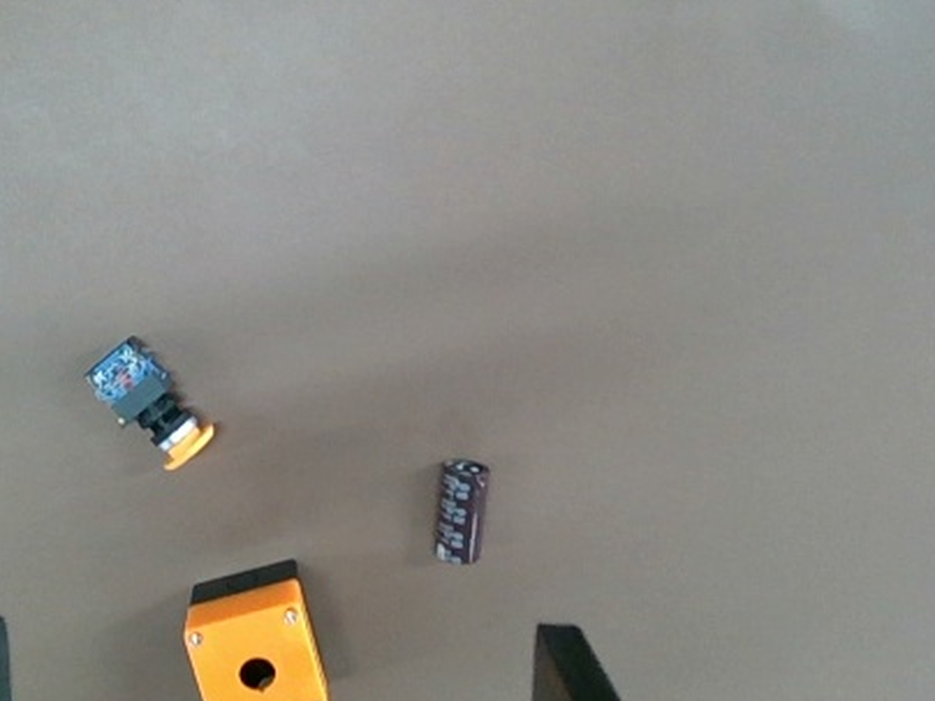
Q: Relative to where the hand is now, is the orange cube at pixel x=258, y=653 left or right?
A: I'm going with left.
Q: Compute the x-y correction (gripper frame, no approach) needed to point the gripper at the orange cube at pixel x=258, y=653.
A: The gripper should go 0.035 meters to the left and 0.185 meters down.
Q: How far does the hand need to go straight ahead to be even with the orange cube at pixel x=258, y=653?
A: Around 0.359 meters to go.
